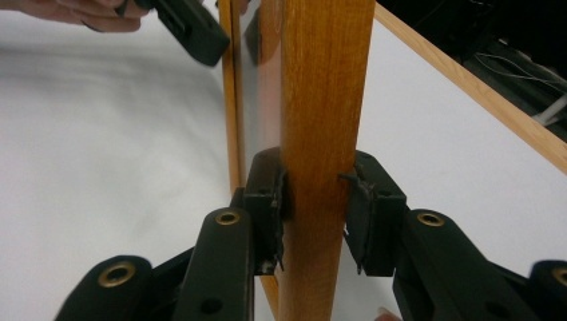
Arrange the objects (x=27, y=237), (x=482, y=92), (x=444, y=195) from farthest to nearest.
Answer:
1. (x=482, y=92)
2. (x=444, y=195)
3. (x=27, y=237)

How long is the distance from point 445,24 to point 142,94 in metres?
1.505

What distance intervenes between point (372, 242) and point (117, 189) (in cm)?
19.8

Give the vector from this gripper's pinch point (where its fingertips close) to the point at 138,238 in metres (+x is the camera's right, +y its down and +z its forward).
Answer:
(-0.105, 0.044, 0.081)

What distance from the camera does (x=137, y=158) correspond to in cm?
23.1

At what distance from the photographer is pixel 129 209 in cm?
20.4

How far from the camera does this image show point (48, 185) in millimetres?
207

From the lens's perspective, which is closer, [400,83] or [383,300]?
[383,300]

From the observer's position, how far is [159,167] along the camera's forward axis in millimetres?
229

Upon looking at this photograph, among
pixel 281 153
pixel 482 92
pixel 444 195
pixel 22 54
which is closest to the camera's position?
pixel 281 153

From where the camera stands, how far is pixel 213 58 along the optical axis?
0.516 feet

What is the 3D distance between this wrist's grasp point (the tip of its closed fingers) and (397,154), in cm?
19.0

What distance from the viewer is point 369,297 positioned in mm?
195

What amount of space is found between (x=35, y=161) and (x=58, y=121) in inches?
1.66

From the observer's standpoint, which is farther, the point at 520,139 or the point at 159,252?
the point at 520,139

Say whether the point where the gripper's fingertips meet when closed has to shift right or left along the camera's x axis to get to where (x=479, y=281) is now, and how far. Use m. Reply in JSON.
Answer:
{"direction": "right", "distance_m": 0.028}

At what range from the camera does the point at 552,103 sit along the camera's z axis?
137.4 centimetres

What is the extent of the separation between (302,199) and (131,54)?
0.999 ft

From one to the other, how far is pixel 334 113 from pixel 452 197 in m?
0.224

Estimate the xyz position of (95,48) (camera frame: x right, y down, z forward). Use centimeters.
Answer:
(-19.8, -12.0, 30.6)

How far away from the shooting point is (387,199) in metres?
0.074

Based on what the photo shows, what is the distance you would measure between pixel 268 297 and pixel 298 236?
0.110 metres

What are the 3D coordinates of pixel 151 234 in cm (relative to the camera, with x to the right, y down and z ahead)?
(-8.8, 5.0, 19.6)

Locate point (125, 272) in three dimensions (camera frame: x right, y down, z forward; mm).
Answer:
(-33, 24, 61)

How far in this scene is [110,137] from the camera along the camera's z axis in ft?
0.786

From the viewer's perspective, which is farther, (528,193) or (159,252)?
(528,193)

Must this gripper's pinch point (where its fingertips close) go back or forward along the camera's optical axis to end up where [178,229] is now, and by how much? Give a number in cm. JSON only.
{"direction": "forward", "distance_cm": 8.9}
